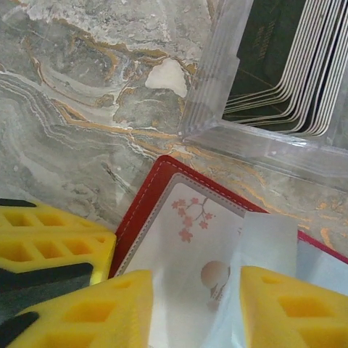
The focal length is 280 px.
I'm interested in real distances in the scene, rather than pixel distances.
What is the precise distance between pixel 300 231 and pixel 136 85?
0.107m

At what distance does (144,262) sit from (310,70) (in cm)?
10.6

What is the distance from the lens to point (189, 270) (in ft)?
0.434

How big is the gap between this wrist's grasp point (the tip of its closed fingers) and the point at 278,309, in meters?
0.034

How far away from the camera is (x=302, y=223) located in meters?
0.130

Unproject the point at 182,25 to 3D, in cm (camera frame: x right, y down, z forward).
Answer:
(0.4, -7.6, 14.4)

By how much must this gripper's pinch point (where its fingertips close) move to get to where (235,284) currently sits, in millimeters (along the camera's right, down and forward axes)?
(20, 14, 31)

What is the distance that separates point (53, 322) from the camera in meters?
0.063

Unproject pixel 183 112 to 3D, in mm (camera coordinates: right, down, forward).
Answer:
(5, -31, 141)

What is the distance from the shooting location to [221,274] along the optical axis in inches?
5.12

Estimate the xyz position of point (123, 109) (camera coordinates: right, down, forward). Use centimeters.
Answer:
(-2.5, -3.2, 14.4)

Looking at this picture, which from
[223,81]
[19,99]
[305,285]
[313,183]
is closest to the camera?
[305,285]

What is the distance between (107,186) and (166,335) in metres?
0.074

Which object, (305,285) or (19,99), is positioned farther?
(19,99)

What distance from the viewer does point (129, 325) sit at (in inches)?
2.71

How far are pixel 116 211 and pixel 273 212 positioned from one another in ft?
0.250

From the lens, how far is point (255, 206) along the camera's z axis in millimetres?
133

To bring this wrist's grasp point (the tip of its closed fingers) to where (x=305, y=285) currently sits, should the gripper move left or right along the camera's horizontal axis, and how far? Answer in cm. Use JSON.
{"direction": "right", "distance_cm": 2.8}

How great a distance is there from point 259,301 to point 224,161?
0.077m

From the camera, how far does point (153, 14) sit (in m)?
0.146

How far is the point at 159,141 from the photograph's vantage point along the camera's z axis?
14.1cm

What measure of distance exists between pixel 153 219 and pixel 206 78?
75 millimetres

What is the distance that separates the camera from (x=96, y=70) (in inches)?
5.81

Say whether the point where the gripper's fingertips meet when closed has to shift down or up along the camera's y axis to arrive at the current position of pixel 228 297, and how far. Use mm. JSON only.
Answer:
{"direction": "down", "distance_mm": 21}

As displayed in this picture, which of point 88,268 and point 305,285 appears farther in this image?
point 88,268

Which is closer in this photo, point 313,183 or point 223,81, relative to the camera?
point 223,81

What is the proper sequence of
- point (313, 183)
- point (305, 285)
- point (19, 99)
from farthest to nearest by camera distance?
point (19, 99), point (313, 183), point (305, 285)
